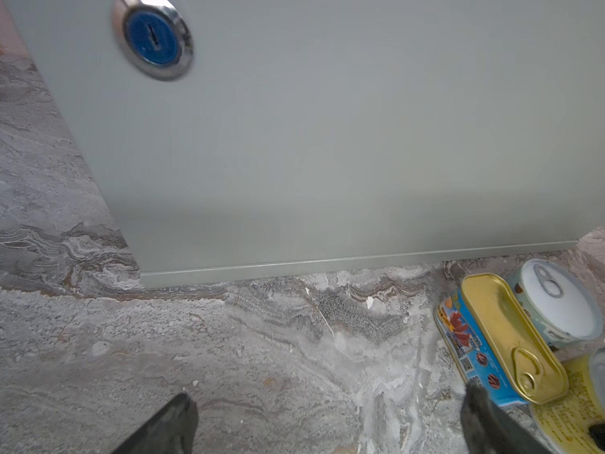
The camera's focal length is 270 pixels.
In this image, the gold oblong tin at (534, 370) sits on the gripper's right.
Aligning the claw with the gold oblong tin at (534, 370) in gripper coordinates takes 16.4 centimetres to the right and 8.5 centimetres down.
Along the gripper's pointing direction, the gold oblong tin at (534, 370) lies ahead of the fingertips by 8.6 centimetres.
